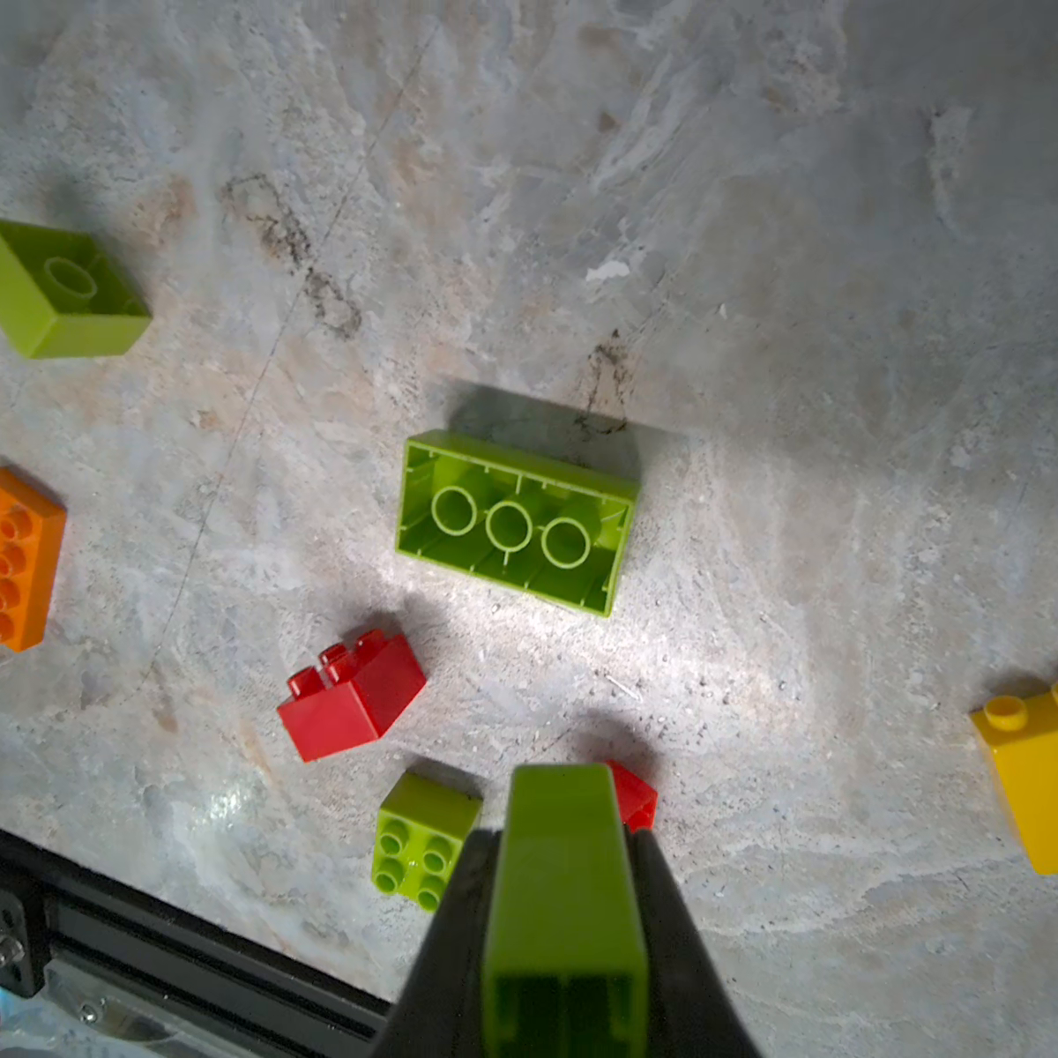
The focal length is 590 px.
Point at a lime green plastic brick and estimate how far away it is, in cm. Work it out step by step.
Location: (45, 280)
Edge pixels: (0, 326), (100, 249)
Apparent span = √((100 − 0)² + (326 − 249)²) = 126 px
Physical span ≈ 3.8 cm
Depth = focal length × physical span / apparent span = 590 × 3.8 / 126 = 17.8 cm
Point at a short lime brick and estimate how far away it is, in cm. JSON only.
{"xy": [427, 817], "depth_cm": 20.5}
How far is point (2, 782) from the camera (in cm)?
28.1
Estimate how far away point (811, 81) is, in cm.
14.0
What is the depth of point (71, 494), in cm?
22.2
